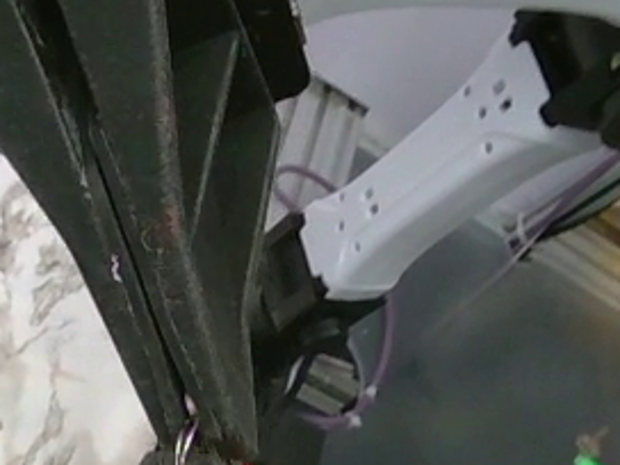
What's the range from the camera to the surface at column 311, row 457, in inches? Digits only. 27.1
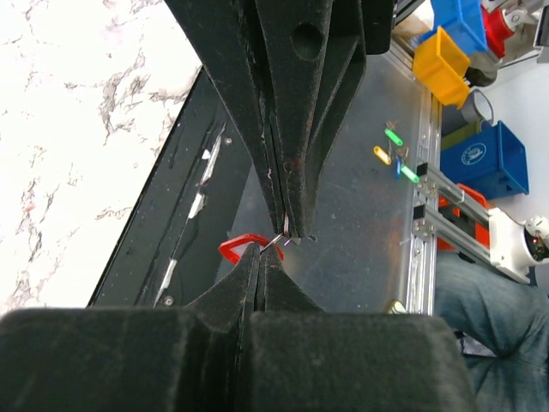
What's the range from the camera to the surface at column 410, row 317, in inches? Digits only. 1.3
